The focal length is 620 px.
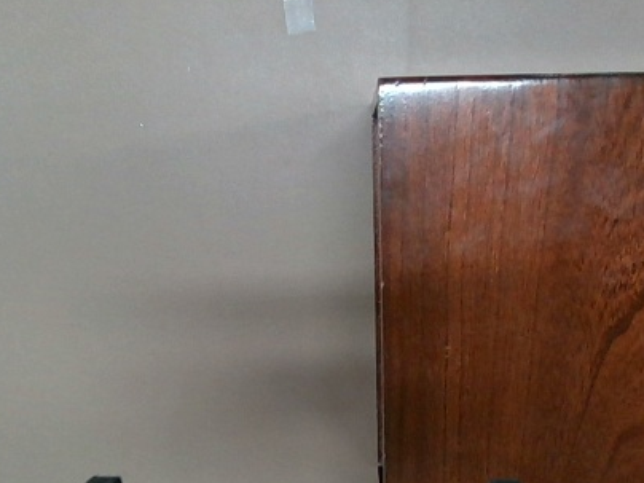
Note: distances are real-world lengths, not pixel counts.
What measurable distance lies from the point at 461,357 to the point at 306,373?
0.823 feet

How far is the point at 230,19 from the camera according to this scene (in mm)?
534

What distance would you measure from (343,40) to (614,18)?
0.23 metres

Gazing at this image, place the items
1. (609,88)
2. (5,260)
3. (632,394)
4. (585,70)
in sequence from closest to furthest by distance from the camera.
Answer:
(609,88) → (632,394) → (585,70) → (5,260)

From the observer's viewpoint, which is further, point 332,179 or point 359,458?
point 359,458

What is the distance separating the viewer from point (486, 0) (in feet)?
1.71

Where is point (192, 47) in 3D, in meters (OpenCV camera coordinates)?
(-0.111, -0.166, 0.539)

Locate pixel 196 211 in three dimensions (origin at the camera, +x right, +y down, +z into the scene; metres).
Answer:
(-0.112, -0.027, 0.560)

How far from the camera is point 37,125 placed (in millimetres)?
555

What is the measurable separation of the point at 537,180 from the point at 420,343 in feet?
0.37

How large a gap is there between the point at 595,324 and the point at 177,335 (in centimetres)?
37.4

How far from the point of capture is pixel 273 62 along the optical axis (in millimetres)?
538

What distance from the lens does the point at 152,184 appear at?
0.56m

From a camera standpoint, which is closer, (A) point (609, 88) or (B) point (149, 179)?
(A) point (609, 88)

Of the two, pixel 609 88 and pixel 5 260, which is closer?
pixel 609 88

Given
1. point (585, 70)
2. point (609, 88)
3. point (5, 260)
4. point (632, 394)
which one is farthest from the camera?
point (5, 260)

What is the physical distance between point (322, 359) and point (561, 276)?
0.28 m

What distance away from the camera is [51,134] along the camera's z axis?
55.6 centimetres

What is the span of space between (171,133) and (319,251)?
0.17 m

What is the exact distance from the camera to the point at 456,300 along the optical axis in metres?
0.35

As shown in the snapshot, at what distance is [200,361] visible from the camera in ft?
1.90

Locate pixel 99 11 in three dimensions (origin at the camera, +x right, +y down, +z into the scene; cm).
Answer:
(-18.9, -19.5, 53.8)

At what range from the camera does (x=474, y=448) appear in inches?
14.13
